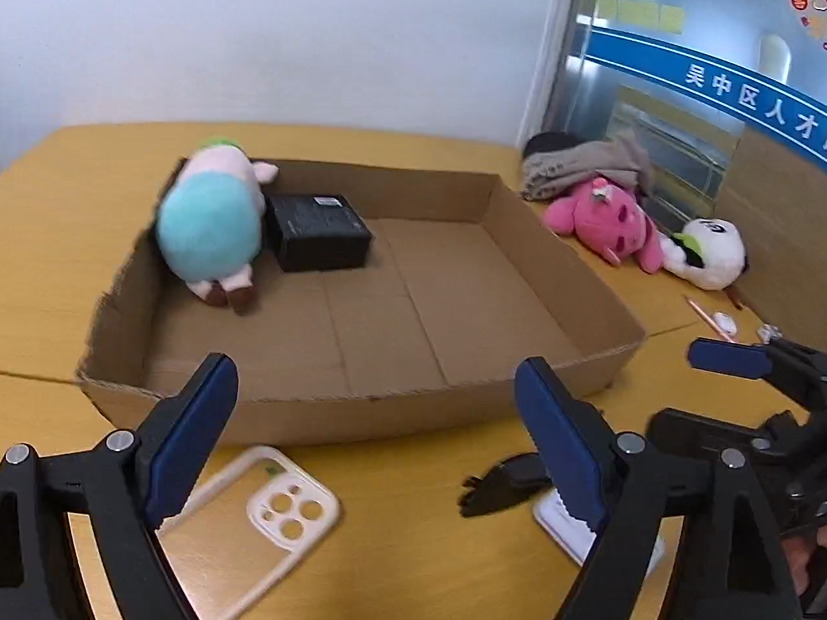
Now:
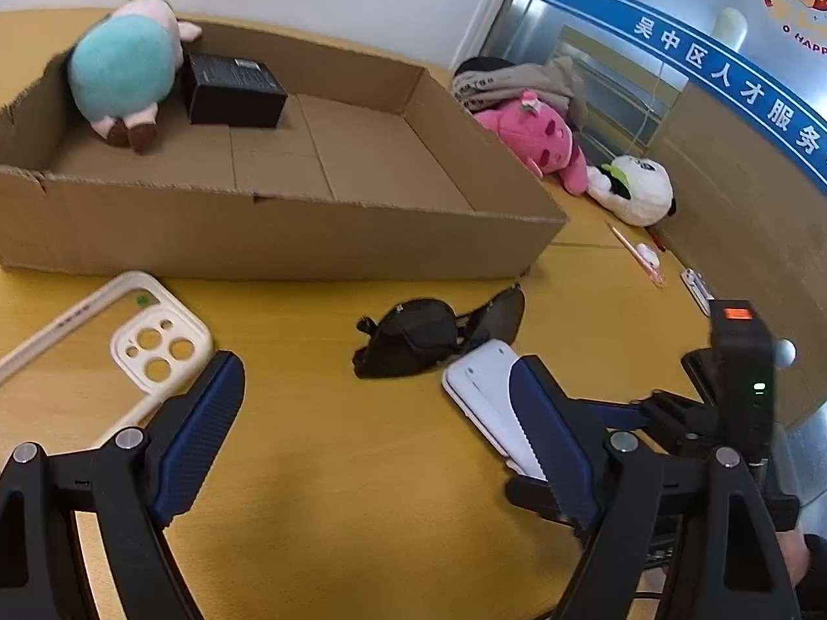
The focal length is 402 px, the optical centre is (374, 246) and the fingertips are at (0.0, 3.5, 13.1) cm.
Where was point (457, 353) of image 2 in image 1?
[547, 485]
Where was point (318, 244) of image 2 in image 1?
[429, 416]
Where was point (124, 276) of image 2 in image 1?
[252, 451]
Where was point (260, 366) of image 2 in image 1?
[383, 516]
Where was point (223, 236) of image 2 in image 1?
[344, 423]
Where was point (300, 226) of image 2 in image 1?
[413, 410]
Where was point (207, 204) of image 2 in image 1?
[326, 406]
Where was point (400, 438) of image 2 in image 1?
[501, 562]
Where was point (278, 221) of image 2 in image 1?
[392, 408]
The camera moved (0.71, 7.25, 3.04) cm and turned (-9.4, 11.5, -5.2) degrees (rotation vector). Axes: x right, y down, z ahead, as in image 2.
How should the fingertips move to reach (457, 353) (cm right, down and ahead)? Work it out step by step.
Match in image 1: (547, 485)
Lens distortion: too large to triangulate
Depth by eye ≈ 25.7 cm
Right of the camera ≈ 5.5 cm
Down from the camera ≈ 7.1 cm
From the fingertips = (right, down, depth) - fingertips = (5.5, 7.1, 25.7) - (0.0, 3.5, 13.1) = (5.5, 3.6, 12.6) cm
Between the fingers? no
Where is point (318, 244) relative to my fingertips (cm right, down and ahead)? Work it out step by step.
Match in image 1: (429, 416)
Lens distortion: too large to triangulate
Depth by eye ≈ 23.9 cm
Right of the camera = (x - centre x) * depth / focal length = (318 - 374) * 23.9 / 402 = -3.3 cm
Down from the camera = (y - centre y) * depth / focal length = (244 - 246) * 23.9 / 402 = -0.1 cm
From the fingertips = (right, down, depth) - fingertips = (-3.3, -0.1, 23.9) - (0.0, 3.5, 13.1) = (-3.3, -3.6, 10.8) cm
Between the fingers? no
